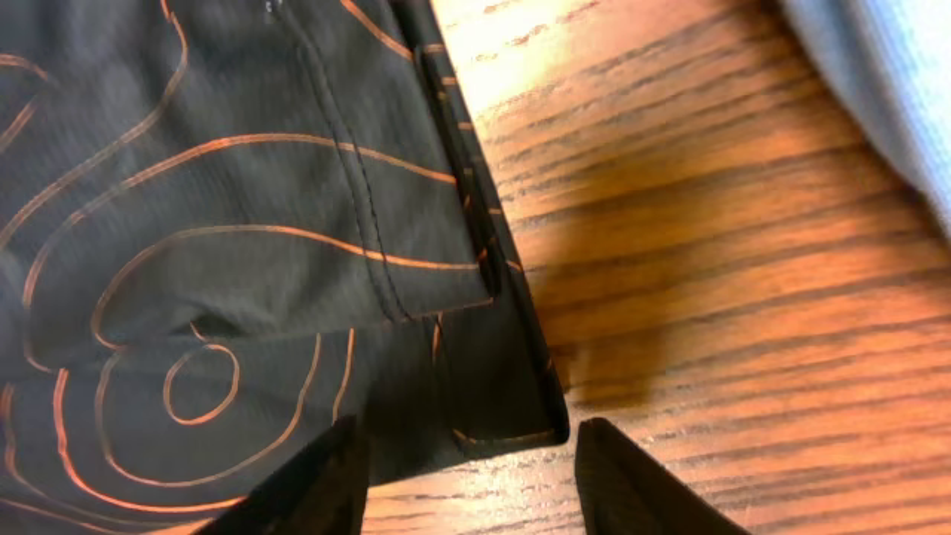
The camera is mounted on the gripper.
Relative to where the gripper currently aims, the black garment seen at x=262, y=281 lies five centimetres to the left and two centimetres up.
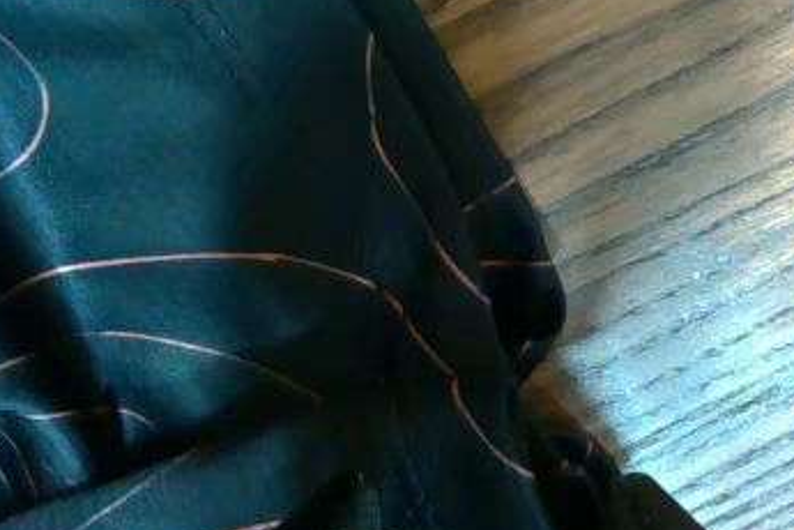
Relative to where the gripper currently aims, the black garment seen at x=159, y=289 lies five centimetres to the left and two centimetres up.
